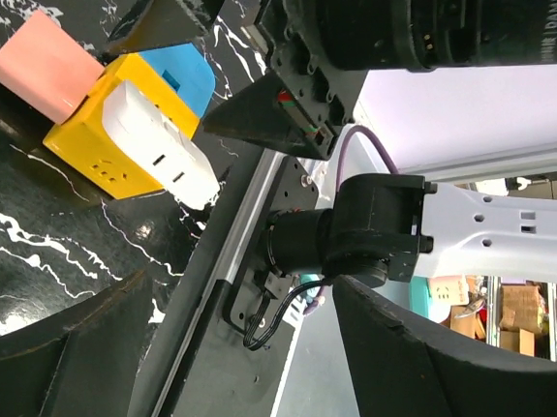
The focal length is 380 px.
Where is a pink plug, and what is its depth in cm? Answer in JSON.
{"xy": [41, 65], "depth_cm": 19.3}
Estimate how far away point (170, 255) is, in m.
0.297
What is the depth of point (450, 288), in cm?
63.7
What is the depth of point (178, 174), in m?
0.179
